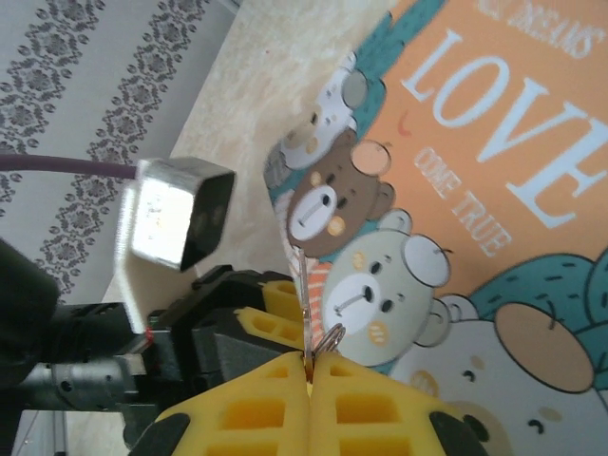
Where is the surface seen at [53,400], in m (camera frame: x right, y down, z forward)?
(-0.125, 0.084, 0.185)

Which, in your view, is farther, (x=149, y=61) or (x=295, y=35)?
(x=149, y=61)

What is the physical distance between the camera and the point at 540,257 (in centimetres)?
8.9

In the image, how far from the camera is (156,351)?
0.152 m

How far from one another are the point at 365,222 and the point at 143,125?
0.628 metres

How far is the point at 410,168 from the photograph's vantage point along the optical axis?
12.7 cm

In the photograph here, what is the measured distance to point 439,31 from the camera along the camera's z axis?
0.450 ft

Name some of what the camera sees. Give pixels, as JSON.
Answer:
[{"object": "key", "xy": [302, 295]}]

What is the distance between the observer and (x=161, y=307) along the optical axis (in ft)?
0.561

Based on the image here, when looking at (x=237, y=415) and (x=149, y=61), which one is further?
(x=149, y=61)

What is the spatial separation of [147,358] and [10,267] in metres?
0.075

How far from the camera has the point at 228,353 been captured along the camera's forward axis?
144 millimetres

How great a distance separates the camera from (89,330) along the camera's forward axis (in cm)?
18.4

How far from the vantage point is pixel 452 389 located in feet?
0.305

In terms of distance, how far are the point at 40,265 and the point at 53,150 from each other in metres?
0.191

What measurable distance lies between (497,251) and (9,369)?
20.7 centimetres

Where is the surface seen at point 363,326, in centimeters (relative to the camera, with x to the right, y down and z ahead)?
(1.9, 3.0, 12.0)
